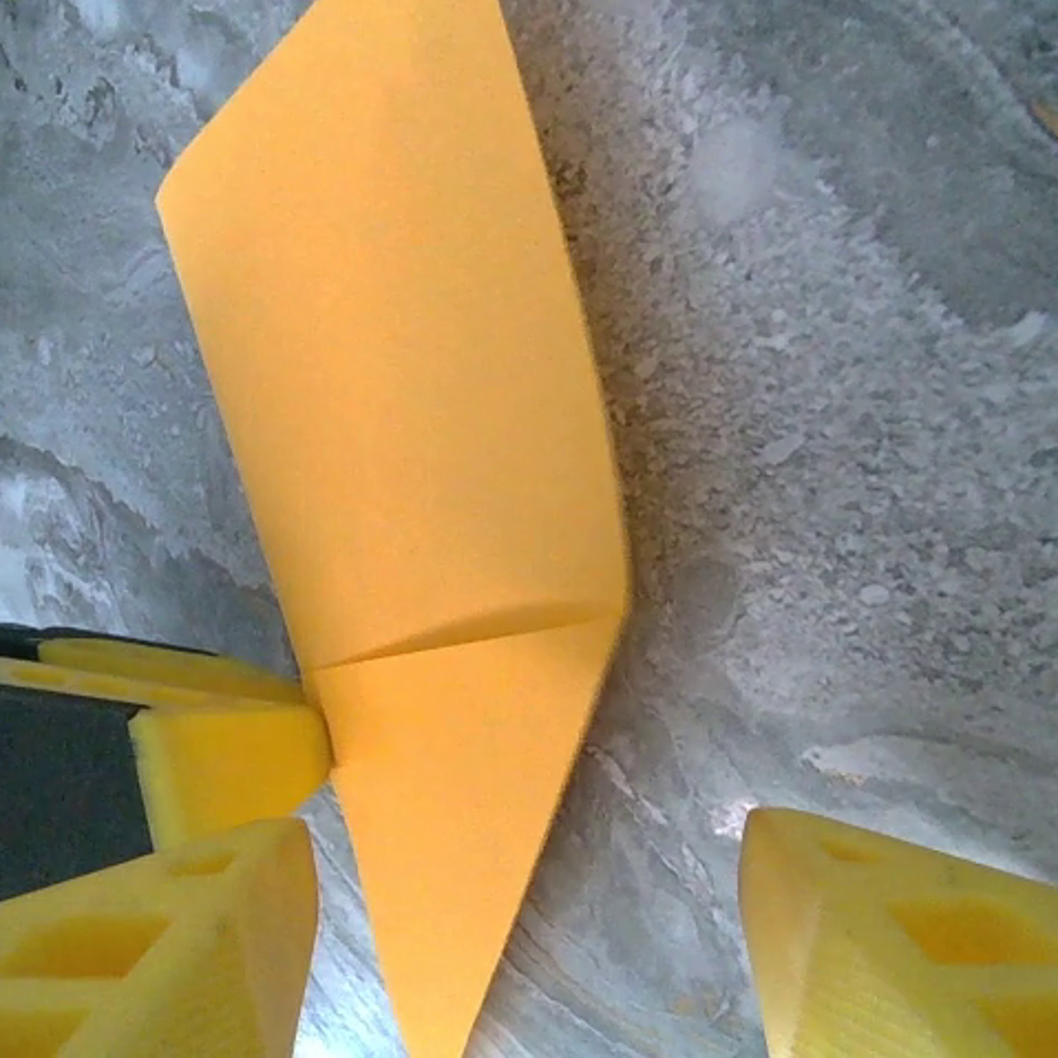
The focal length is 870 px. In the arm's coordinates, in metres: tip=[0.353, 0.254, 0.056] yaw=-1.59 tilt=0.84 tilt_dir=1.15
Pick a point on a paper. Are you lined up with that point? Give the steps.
Paper: at (363, 224)
Where the gripper would land if lowered straight down: (725, 752)
Gap right in the picture ≈ -0.060 m
Gap up in the picture ≈ 0.078 m
Picture right, in the arm's axes = (cos(yaw), sin(yaw)) = (cos(-1.59), sin(-1.59)) = (-0.019, -1.000)
Picture up, in the arm's axes = (-sin(yaw), cos(yaw)) = (1.000, -0.019)
Move = gap right * picture right + gap up * picture up = -0.060 * (-0.019, -1.000) + 0.078 * (1.000, -0.019) = (0.079, 0.059) m
Goal = tip + move = (0.353, 0.254) + (0.079, 0.059) = (0.432, 0.313) m
Distance to move = sqrt(0.079^2 + 0.059^2) = 0.099 m
Lined up (within 0.02 m)? 0.099 >= 0.02, so no
